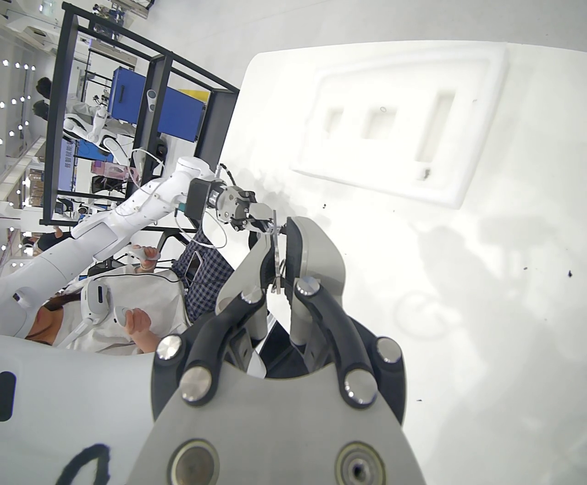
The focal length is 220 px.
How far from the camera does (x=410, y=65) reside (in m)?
0.31

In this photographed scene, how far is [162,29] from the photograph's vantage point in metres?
3.55

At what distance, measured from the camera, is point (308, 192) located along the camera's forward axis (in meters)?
0.48

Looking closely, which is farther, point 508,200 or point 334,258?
point 508,200

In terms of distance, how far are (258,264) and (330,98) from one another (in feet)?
1.38

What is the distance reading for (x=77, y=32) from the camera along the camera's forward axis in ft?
2.50

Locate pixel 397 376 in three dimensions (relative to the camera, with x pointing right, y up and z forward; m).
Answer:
(0.033, -0.043, 0.062)

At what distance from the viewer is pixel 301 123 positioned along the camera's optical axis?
45.2 centimetres

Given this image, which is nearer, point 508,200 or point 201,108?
point 508,200

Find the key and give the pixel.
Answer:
[276,257]

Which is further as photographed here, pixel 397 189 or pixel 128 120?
pixel 128 120

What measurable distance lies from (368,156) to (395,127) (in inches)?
2.28

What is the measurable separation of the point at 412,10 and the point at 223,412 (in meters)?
1.41

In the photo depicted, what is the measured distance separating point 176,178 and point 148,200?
83mm

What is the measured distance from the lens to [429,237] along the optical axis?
31.6cm

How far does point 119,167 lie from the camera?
1.02 metres

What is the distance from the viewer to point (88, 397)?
1.008 ft

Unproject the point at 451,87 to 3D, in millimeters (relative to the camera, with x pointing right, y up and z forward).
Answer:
(223, 196, 277)
